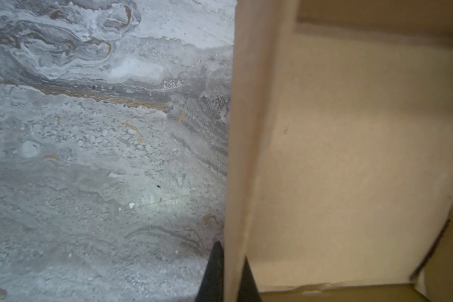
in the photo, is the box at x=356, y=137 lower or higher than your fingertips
higher
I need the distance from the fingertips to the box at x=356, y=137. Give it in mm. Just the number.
112
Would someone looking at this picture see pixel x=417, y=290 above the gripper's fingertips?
no
